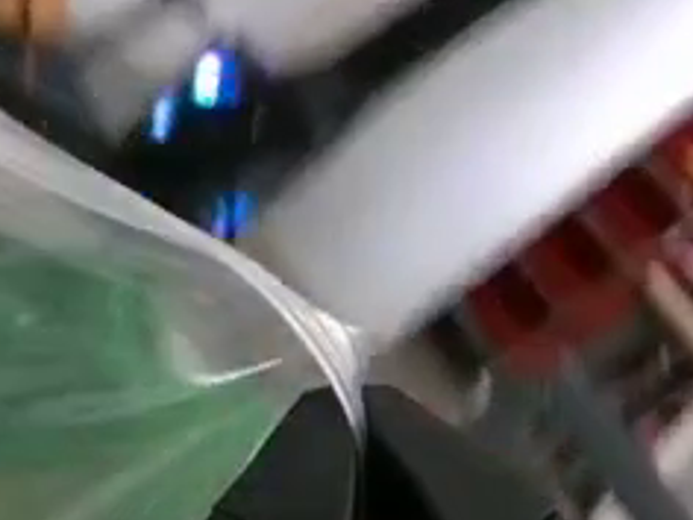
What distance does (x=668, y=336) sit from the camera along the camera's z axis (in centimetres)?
335.9

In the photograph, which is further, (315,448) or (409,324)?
(409,324)

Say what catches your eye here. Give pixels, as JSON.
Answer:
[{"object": "clear bag", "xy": [66, 230]}]

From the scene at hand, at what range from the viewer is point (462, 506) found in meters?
0.07

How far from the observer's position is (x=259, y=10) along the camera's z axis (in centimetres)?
298.2

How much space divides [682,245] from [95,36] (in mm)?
2698

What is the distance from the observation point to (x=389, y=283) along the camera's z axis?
345.7 cm

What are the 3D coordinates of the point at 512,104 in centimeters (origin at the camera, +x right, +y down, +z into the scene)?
(53.6, -51.5, 322.1)

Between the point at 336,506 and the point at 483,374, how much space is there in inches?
150.75

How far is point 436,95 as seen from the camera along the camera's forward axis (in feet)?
10.41

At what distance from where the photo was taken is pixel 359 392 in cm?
10.1

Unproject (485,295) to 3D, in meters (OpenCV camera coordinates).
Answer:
(0.539, 0.139, 3.865)

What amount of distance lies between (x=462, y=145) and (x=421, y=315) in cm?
70.0

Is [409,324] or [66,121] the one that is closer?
[66,121]

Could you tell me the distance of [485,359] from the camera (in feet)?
12.50

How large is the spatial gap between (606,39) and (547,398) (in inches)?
51.99

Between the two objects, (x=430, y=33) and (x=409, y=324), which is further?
(x=409, y=324)

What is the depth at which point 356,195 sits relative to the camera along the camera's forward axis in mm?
3293
